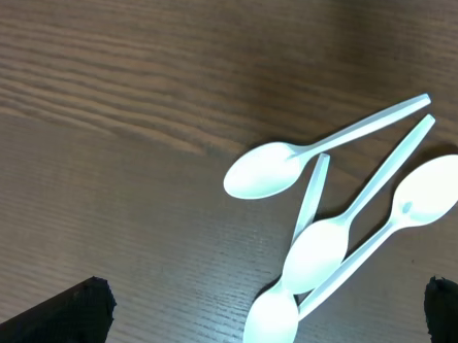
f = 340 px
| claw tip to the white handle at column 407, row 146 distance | 20 centimetres |
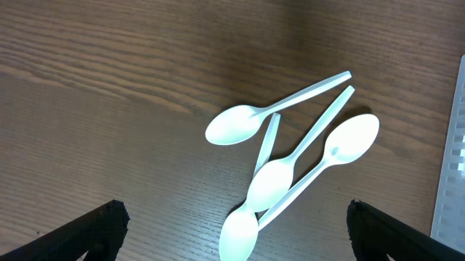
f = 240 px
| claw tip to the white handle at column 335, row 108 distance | 20 centimetres |
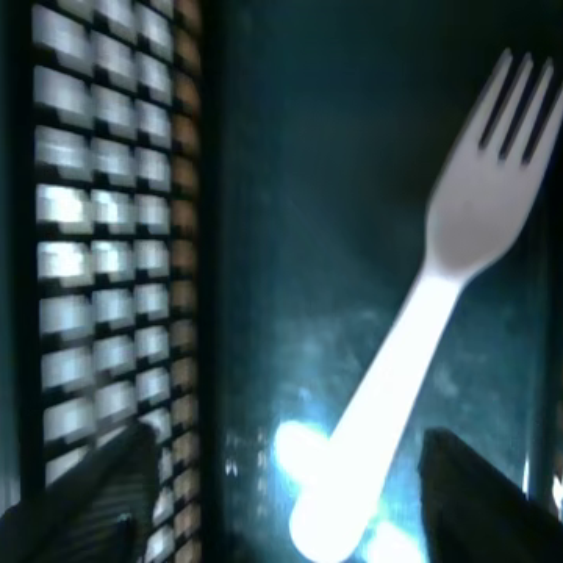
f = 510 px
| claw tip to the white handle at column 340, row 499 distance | 8 centimetres |
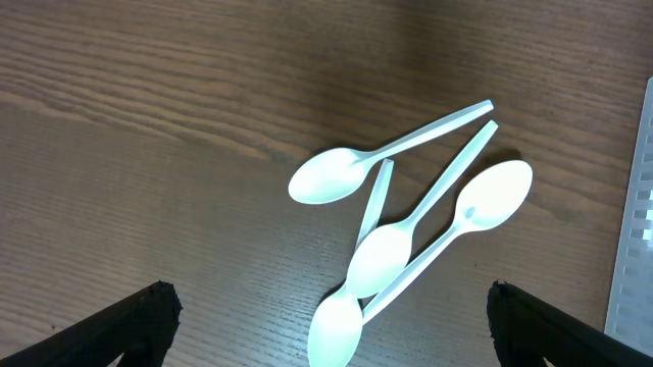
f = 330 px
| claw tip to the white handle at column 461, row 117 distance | 21 centimetres |
